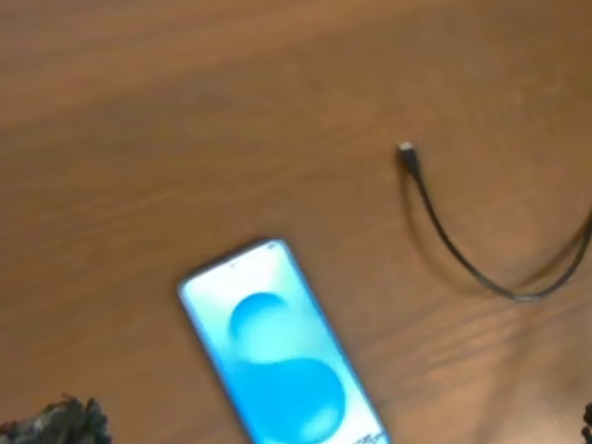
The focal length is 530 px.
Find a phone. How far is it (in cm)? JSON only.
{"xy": [310, 420], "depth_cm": 33.2}
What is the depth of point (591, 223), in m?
0.416
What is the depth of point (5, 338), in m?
0.322
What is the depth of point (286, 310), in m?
0.348
